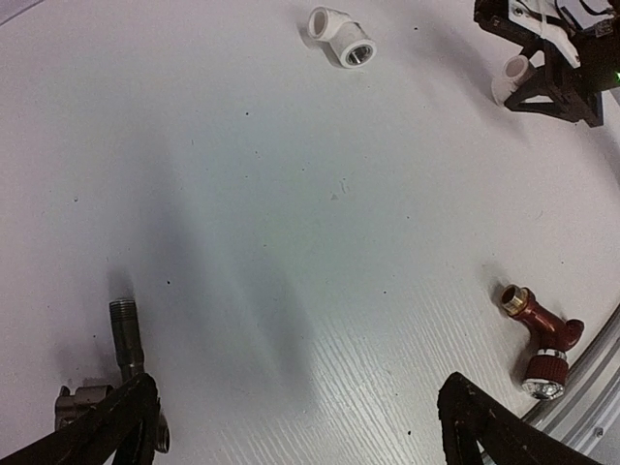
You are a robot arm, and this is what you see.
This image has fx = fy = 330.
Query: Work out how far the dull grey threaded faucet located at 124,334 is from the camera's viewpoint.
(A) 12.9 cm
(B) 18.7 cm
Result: B
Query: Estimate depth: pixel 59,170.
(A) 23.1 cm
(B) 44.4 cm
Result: A
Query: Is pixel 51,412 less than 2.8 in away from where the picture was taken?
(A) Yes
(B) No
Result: B
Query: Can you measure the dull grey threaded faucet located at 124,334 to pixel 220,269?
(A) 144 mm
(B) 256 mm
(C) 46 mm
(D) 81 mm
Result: D
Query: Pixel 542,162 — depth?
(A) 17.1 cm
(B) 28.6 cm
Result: B
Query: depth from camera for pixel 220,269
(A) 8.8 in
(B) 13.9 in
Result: A
